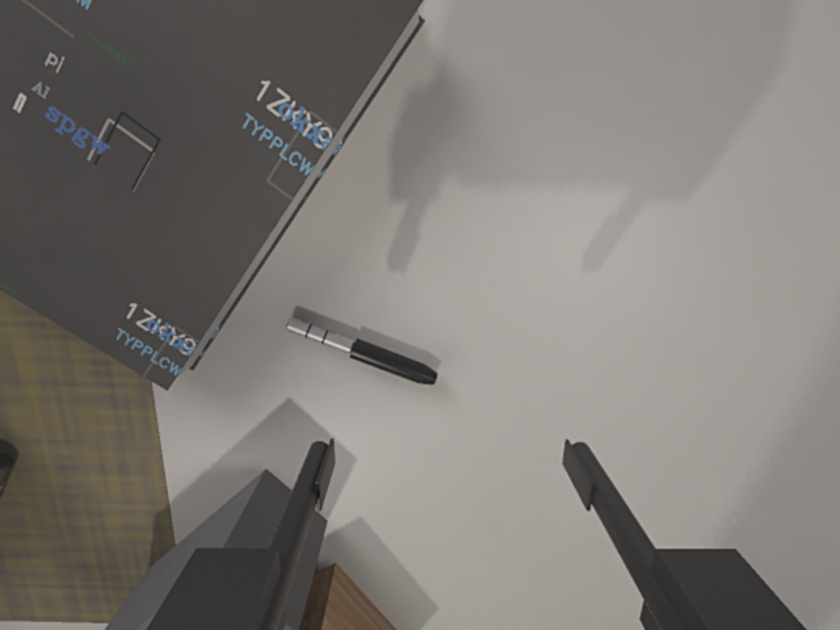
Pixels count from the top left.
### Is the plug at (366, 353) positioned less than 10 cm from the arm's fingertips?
Yep

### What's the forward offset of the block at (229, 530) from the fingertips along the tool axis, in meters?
0.025

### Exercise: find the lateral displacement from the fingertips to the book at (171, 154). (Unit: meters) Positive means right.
-0.096

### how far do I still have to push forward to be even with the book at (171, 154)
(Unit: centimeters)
4.5

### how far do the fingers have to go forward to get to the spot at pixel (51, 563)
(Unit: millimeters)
61

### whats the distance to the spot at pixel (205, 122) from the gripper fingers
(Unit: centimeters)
13.7

